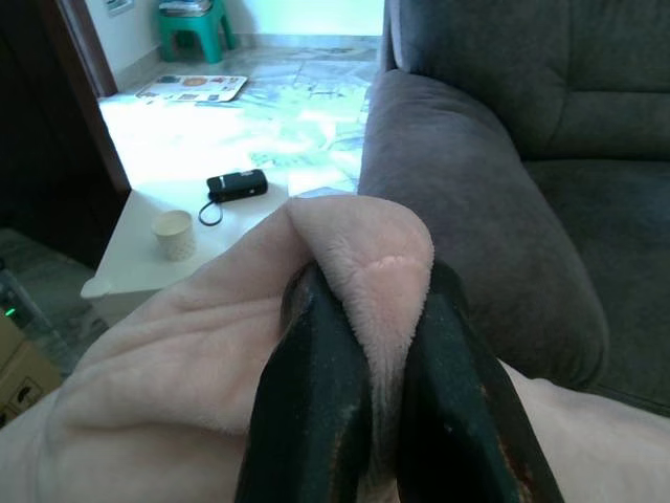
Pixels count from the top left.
[request] What distance is the spot at x=465, y=19 from the camera at? No need to be exact. Use a full sentence.
[reply] The distance from the camera to the spot at x=465, y=19 is 70 cm.
[request] Which sits further from the lens, the spot at x=507, y=117 or the spot at x=336, y=306? Use a full sentence.
[reply] Of the spot at x=336, y=306 and the spot at x=507, y=117, the one sitting further away is the spot at x=507, y=117.
[request] the depth at the pink pillow at pixel x=366, y=272? No need to be exact. Use a full sentence.
[reply] In this image, the depth of the pink pillow at pixel x=366, y=272 is roughly 6 cm.
[request] Could you work out the distance between the spot at x=92, y=291 and the pink pillow at pixel x=366, y=272? No need to be exact. Use a full sentence.
[reply] The distance separating the spot at x=92, y=291 and the pink pillow at pixel x=366, y=272 is roughly 72 cm.
[request] camera to the spot at x=380, y=320 distance pls
No need to be exact. Use a full sentence.
[reply] The estimated depth of the spot at x=380, y=320 from the camera is 6 cm.
